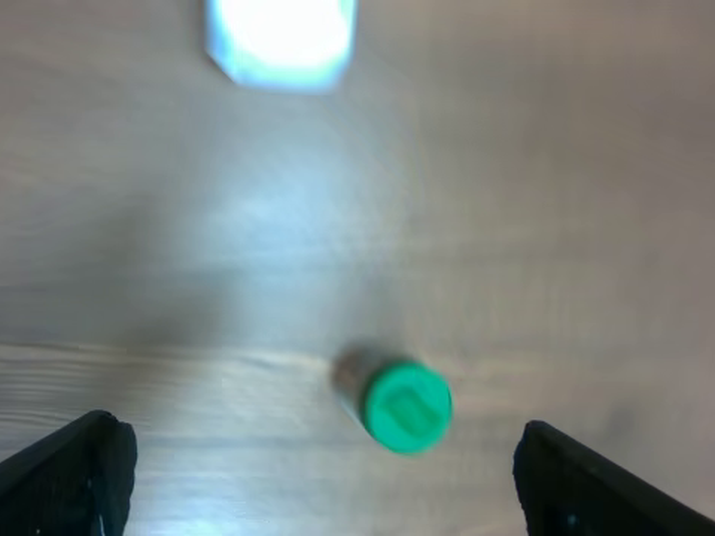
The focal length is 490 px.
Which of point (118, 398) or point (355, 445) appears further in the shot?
point (355, 445)

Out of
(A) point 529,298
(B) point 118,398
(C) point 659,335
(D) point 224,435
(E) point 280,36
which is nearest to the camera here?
(E) point 280,36

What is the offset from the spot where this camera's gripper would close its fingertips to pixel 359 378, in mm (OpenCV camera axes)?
(10, 52, 279)

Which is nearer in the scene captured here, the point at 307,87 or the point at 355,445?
the point at 307,87

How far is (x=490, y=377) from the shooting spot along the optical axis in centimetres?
47.7

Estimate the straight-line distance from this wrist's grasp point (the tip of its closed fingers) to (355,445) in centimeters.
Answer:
36.0

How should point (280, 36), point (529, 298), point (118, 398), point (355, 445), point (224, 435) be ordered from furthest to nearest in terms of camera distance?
1. point (529, 298)
2. point (355, 445)
3. point (224, 435)
4. point (118, 398)
5. point (280, 36)

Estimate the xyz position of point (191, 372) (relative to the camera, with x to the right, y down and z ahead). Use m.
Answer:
(-0.135, 0.086, 0.384)

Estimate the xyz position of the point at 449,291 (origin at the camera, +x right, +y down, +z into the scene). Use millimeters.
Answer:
(84, 22, 460)

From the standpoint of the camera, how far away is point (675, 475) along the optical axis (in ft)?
1.835

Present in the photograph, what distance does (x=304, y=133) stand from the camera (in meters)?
0.410

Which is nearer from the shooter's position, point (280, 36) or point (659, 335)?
point (280, 36)

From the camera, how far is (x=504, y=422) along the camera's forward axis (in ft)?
1.587

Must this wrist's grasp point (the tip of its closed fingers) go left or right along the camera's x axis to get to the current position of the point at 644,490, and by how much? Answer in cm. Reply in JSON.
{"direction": "right", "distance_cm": 4.8}

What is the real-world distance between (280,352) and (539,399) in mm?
269

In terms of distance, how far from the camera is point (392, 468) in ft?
1.462

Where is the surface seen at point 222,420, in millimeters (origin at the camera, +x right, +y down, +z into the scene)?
(-112, 127, 393)

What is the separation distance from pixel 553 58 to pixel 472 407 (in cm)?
35.1

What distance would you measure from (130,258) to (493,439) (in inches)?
14.72

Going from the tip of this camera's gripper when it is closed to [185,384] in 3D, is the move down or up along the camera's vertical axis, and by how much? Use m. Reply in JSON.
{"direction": "down", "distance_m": 0.061}

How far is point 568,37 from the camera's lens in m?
0.497

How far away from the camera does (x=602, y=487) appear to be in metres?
0.072

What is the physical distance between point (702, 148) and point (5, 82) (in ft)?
2.220

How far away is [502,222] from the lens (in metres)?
0.477

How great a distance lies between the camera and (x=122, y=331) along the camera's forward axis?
36.5cm

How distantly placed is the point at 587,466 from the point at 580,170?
0.486m

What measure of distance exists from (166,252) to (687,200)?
21.52 inches
